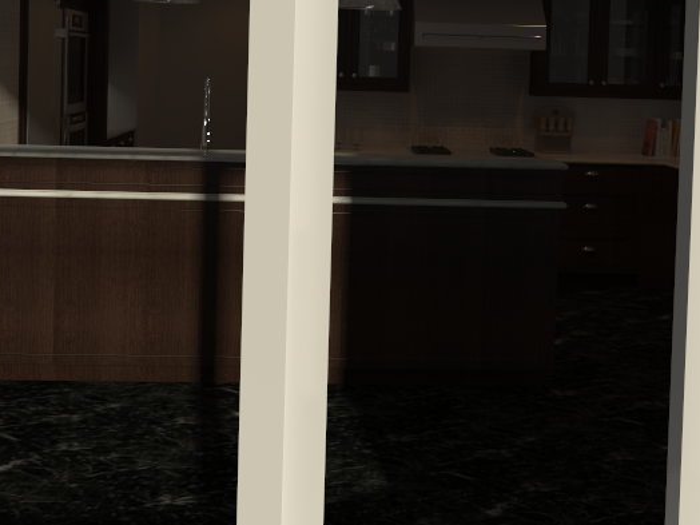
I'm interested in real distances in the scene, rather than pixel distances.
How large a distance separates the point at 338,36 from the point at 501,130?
1450 mm

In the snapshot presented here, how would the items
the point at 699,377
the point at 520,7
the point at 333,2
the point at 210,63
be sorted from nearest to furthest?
the point at 333,2
the point at 699,377
the point at 520,7
the point at 210,63

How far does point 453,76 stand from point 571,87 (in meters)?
0.89

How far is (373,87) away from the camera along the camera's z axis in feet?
27.7

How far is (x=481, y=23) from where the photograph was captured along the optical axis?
811 centimetres

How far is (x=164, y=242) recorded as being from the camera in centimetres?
557

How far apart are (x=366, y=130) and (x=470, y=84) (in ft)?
2.81

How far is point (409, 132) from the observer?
881cm

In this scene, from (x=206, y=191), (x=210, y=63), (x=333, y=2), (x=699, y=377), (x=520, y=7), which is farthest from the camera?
(x=210, y=63)

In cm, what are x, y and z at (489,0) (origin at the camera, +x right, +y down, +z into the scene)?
(100, -186, 826)

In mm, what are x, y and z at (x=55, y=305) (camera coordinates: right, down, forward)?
(-1366, 191, 5603)

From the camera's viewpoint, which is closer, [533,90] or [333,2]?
[333,2]

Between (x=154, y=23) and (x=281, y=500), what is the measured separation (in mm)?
10325

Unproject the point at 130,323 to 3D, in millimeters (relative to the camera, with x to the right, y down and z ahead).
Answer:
(-1023, 279, 5628)

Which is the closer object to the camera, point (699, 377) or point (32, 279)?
point (699, 377)

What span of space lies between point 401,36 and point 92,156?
3503 millimetres

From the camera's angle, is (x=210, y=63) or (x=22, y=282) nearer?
(x=22, y=282)

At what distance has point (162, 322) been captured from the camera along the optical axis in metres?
5.63

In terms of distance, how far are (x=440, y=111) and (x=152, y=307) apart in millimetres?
3790

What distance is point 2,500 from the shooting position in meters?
4.24

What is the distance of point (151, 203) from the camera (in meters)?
5.53

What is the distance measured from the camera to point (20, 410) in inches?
207

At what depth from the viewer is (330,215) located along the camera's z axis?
69.0 inches
